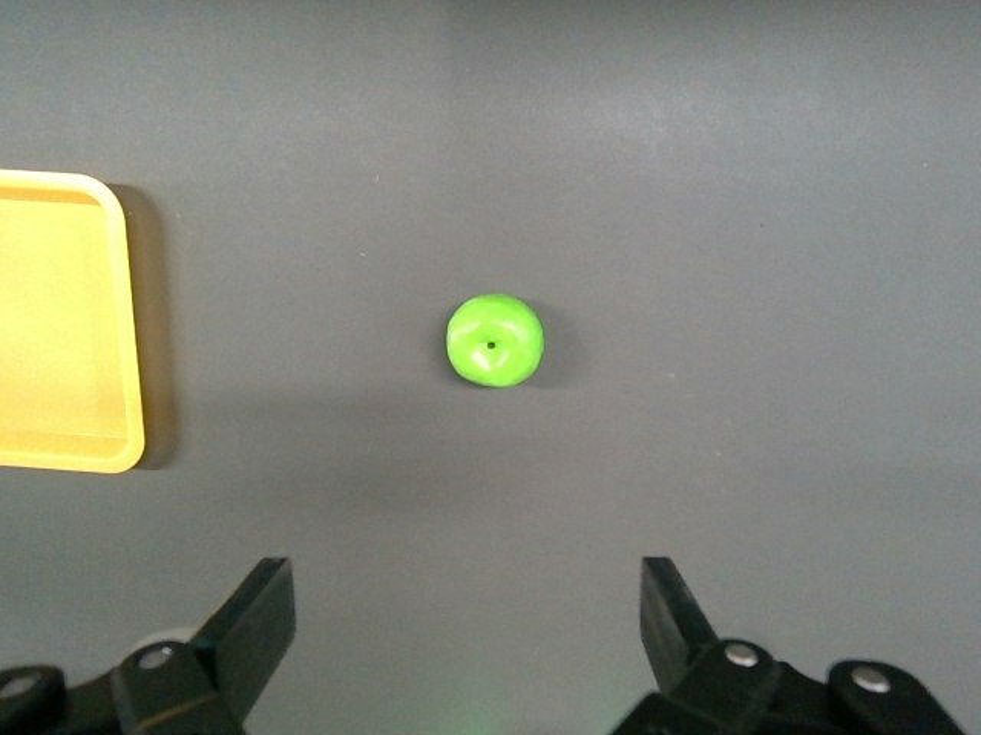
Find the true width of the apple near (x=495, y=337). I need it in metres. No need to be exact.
0.08 m, roughly.

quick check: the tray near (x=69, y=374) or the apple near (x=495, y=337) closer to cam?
That would be the apple.

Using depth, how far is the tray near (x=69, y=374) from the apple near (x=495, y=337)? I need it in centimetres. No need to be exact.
I'd say 41 cm.

